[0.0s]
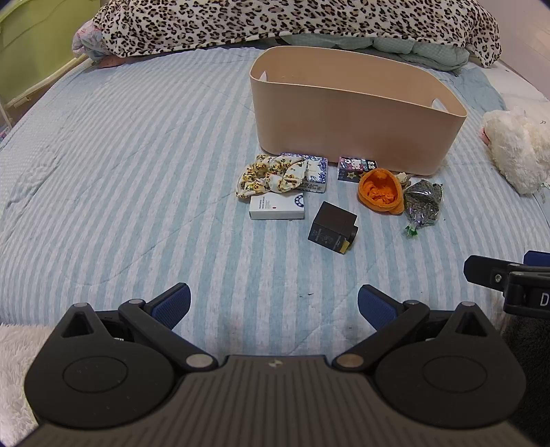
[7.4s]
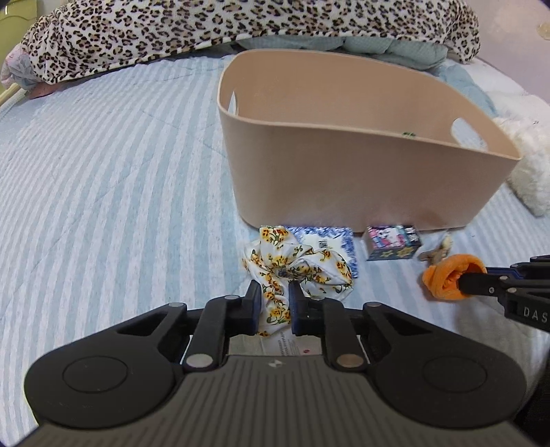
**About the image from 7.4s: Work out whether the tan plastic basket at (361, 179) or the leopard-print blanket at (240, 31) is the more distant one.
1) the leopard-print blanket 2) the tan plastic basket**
1)

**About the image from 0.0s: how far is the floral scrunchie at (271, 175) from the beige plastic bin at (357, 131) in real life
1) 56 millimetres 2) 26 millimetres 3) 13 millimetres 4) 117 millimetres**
4)

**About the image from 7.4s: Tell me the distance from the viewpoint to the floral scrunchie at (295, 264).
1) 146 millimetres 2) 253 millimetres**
1)

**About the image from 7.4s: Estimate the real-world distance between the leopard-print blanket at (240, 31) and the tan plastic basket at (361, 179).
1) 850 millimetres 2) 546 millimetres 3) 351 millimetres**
2)

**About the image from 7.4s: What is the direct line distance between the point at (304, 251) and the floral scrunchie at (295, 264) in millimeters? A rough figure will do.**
10 millimetres

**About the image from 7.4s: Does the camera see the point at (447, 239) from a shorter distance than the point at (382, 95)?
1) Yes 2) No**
1)

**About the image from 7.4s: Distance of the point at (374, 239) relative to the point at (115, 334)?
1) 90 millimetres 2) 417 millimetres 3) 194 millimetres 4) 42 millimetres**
3)

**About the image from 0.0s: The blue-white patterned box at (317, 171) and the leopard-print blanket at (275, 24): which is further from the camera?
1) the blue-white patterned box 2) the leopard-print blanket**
2)

